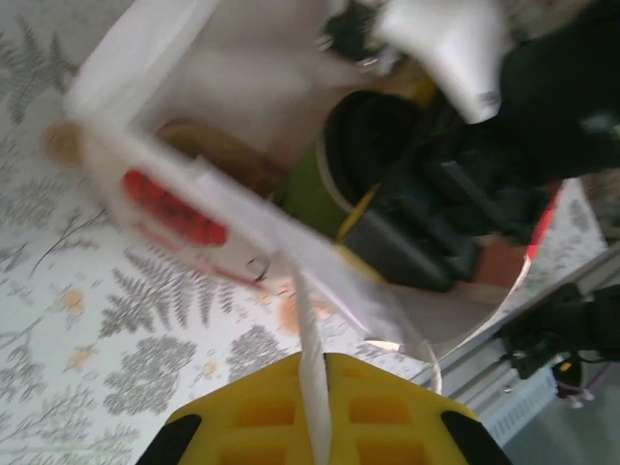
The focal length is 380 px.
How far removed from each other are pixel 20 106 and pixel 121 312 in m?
0.19

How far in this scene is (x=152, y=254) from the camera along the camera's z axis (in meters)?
0.32

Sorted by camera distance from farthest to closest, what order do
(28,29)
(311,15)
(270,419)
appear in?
1. (28,29)
2. (311,15)
3. (270,419)

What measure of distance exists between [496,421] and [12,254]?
20.70 inches

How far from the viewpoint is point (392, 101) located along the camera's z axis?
0.21 meters

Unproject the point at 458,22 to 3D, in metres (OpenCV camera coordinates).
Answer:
(0.053, -0.076, 0.136)

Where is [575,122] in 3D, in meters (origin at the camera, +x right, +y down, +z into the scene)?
(0.088, -0.037, 0.125)

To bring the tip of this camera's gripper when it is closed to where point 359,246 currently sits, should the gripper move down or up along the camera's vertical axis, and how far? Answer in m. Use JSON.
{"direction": "up", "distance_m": 0.028}

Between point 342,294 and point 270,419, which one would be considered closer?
point 270,419

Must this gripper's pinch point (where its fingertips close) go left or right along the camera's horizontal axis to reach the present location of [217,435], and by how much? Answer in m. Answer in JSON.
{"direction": "left", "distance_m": 0.017}

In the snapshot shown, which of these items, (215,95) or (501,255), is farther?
(215,95)

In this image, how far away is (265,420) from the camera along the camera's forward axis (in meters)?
0.07

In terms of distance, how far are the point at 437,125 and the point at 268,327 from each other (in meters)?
0.26

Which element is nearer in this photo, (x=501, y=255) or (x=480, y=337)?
(x=501, y=255)

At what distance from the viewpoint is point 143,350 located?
0.30 m

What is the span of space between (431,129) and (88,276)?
0.28 metres

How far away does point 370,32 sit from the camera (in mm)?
134

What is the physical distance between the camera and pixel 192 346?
322mm

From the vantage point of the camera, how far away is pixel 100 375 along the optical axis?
288mm

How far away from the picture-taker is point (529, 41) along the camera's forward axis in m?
0.14

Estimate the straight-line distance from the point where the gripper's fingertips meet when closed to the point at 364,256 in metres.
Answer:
0.09

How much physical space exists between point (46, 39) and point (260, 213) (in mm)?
324

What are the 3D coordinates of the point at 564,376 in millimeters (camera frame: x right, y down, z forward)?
(358, 204, 533)

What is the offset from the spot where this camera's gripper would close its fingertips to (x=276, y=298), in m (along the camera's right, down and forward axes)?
(-0.037, 0.029, 0.272)

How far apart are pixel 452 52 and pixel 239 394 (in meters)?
0.13

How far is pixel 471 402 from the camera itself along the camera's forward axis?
44.3cm

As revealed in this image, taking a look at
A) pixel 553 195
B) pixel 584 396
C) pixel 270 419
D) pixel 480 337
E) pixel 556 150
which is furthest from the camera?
pixel 584 396
